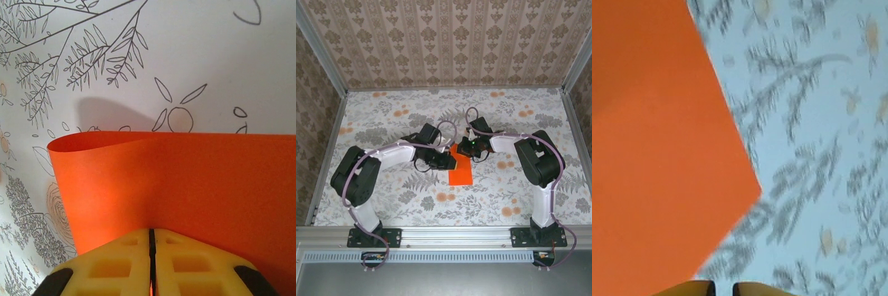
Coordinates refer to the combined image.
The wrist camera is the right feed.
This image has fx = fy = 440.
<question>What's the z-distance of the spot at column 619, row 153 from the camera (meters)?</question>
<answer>0.137 m</answer>
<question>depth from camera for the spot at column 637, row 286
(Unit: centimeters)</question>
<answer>15.2 cm</answer>
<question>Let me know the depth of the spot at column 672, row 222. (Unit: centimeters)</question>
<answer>15.9 cm</answer>
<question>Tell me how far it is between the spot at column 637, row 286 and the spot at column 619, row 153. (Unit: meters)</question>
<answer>0.049 m</answer>
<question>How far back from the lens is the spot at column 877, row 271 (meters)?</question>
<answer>0.302 m</answer>
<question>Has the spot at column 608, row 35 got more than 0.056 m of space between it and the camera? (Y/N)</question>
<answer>Y</answer>
